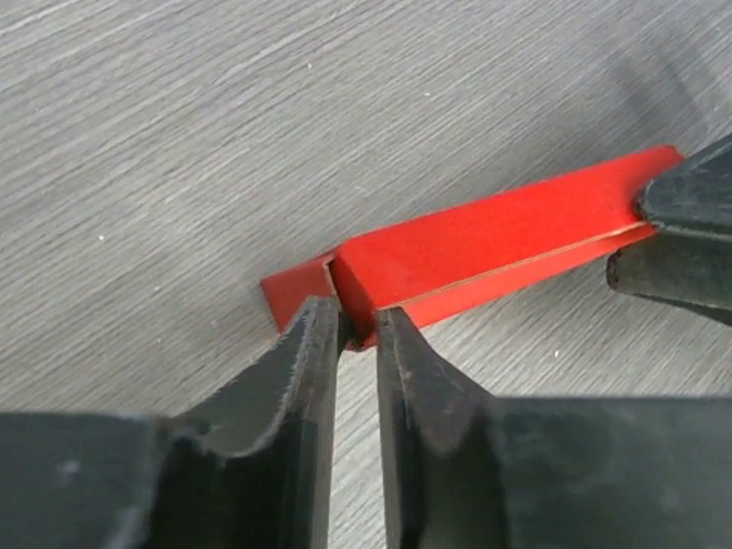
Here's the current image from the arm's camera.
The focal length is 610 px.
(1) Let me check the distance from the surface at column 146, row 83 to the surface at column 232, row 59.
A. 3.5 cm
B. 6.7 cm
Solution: A.
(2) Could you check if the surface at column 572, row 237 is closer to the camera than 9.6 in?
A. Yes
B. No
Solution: A.
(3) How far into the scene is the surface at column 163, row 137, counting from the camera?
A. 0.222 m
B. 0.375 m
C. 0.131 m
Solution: A.
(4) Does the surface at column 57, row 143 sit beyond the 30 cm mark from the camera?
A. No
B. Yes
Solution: A.
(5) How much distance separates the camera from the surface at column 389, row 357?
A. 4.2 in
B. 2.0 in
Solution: A.
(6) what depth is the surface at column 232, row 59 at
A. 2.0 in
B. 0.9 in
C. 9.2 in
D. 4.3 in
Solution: C.
